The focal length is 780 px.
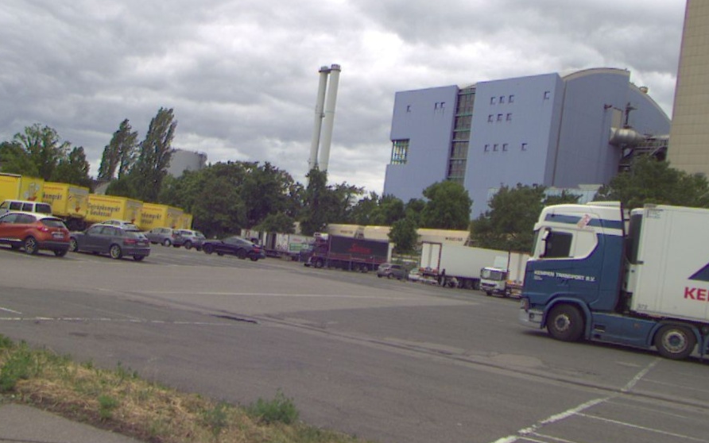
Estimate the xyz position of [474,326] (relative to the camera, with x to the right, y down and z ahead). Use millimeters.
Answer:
(3613, 3120, 24431)

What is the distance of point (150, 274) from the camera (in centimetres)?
2776

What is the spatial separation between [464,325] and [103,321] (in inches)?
573

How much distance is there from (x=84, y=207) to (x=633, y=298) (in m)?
53.0

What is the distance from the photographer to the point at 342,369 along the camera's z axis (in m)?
11.0

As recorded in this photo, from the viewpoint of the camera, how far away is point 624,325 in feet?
73.7

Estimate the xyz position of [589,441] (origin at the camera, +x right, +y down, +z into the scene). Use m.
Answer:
(2.42, 2.21, 8.44)

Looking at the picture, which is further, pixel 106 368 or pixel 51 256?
pixel 51 256

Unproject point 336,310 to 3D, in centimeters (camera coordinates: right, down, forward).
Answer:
(-58, 258, 2343)

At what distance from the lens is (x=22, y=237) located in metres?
29.3

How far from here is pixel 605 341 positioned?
74.2ft

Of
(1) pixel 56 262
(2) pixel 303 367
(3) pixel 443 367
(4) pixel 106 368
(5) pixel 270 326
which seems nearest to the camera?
(4) pixel 106 368

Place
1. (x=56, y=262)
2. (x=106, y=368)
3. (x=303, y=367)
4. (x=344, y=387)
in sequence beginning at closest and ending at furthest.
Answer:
1. (x=106, y=368)
2. (x=344, y=387)
3. (x=303, y=367)
4. (x=56, y=262)

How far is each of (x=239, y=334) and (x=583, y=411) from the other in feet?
19.4

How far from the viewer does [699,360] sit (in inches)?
919

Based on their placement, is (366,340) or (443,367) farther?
(366,340)

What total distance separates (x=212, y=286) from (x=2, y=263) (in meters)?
6.82

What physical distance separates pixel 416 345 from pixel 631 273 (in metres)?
7.96

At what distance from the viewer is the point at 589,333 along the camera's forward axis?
22796 mm

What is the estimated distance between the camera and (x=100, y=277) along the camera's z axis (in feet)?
77.7

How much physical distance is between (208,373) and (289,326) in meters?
9.13

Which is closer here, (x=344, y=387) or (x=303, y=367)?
(x=344, y=387)

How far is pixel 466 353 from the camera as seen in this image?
17.7 m
